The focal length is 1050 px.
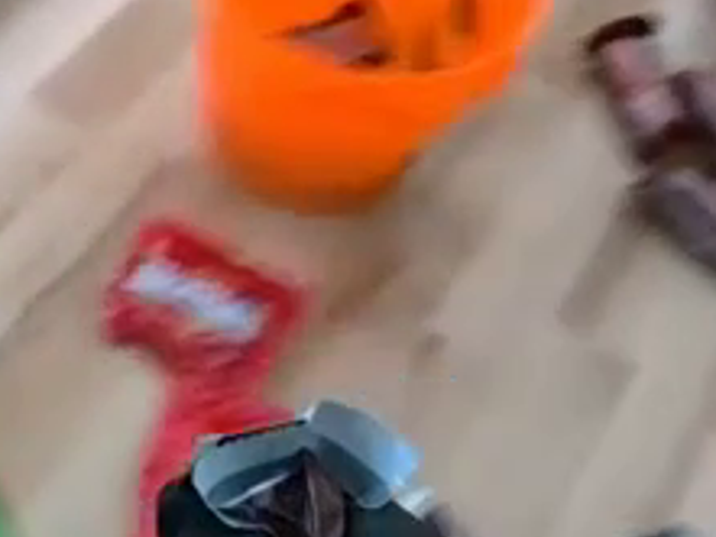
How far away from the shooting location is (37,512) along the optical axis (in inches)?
15.49

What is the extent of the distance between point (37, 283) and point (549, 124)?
277mm

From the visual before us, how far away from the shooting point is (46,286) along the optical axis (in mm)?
444

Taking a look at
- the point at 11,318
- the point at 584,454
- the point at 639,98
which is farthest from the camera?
the point at 639,98

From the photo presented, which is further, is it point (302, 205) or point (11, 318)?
point (302, 205)

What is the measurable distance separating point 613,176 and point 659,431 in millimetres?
140

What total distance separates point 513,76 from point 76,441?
1.005 ft

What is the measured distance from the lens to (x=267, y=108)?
0.436 metres

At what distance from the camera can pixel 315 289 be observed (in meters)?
0.479

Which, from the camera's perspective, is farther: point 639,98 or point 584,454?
point 639,98

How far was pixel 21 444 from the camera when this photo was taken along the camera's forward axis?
0.406m

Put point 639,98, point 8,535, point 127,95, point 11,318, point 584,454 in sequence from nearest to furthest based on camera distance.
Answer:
point 8,535, point 11,318, point 584,454, point 127,95, point 639,98

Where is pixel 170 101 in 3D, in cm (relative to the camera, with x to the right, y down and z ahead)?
(-9.3, -8.1, 51.2)

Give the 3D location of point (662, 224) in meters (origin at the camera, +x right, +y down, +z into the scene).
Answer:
(0.148, -0.020, 0.551)

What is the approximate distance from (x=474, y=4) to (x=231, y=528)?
0.433m

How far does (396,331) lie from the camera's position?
0.480 metres

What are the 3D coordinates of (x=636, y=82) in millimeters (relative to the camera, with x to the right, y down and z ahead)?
(139, -94, 573)

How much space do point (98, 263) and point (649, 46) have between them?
314 mm

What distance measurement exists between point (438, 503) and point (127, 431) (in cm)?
13.3

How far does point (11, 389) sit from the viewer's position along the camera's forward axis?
416 mm

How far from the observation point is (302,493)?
10.0 cm

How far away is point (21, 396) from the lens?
0.416 meters
